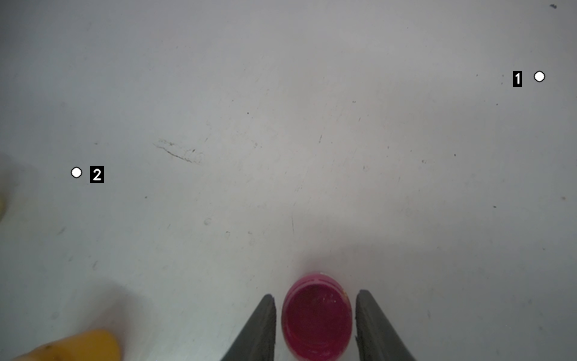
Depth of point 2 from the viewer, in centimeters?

14.1 centimetres

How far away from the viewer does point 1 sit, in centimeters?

17.5 centimetres

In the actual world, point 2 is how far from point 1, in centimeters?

37.6 centimetres

